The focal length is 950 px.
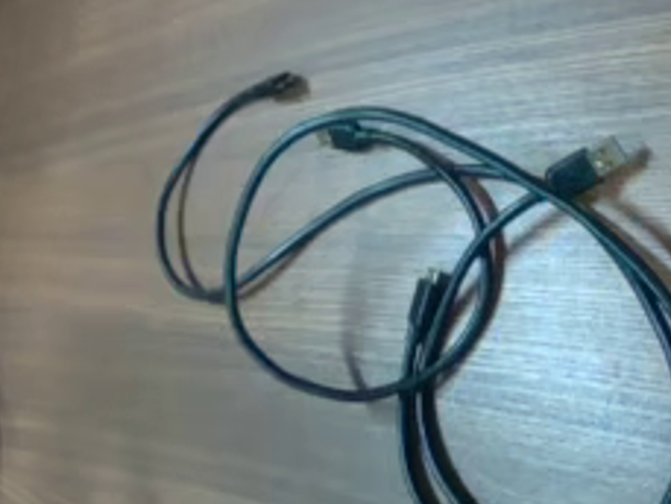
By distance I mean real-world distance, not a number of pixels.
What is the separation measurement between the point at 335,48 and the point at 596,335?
0.233 m

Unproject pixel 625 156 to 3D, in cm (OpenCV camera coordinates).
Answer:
(11.7, -3.8, 37.1)

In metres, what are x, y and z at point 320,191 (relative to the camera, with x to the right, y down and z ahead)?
(-0.006, -0.031, 0.503)

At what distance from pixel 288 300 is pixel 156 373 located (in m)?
0.119

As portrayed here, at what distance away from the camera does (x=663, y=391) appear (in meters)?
0.339

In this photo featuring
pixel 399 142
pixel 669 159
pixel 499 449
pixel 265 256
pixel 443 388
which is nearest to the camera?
pixel 669 159

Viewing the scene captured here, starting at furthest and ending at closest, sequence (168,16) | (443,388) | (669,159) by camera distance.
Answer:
(168,16) → (443,388) → (669,159)

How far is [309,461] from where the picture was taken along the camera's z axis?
468mm

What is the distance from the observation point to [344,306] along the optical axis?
472 mm

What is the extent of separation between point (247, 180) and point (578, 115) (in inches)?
8.42

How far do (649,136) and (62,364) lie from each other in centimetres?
44.0

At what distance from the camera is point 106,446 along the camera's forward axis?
601 millimetres

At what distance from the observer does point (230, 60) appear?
59.0cm

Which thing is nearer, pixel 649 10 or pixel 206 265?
pixel 649 10

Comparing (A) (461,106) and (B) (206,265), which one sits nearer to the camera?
(A) (461,106)

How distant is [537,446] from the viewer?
374 mm

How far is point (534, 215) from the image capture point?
399mm

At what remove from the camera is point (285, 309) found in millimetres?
504

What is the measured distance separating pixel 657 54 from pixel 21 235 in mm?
521

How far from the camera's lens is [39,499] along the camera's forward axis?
64.6 cm

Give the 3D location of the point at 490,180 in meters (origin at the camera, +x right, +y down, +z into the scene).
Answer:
(0.070, -0.032, 0.420)

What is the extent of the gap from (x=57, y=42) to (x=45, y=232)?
0.515ft

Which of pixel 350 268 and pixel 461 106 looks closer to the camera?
pixel 461 106
